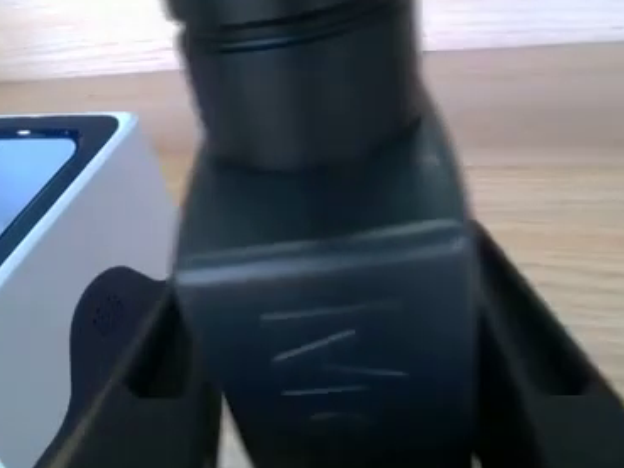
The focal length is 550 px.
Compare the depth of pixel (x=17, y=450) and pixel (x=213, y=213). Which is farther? pixel (x=17, y=450)
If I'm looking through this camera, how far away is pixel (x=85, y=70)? 462 mm
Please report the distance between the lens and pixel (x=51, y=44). 455 mm
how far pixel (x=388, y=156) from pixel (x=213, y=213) 23 mm
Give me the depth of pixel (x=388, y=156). 72 mm
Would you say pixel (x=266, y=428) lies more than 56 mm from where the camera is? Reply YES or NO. YES
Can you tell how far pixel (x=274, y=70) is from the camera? 63 mm
